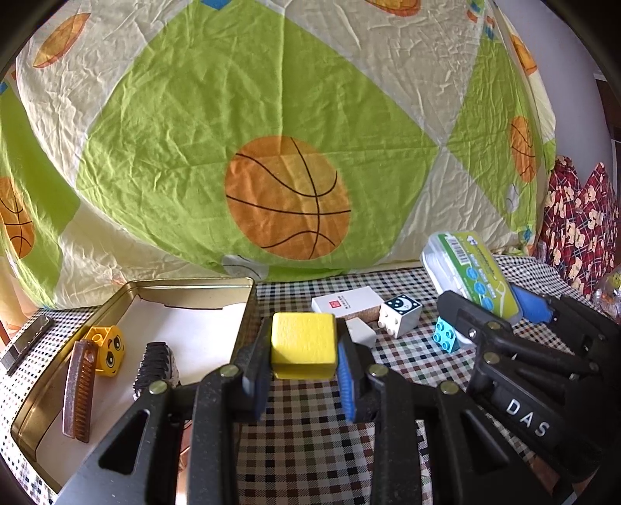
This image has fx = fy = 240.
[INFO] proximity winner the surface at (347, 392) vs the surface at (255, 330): surface at (347, 392)
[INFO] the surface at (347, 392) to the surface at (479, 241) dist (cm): 14.1
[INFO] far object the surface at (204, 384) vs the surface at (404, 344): surface at (404, 344)
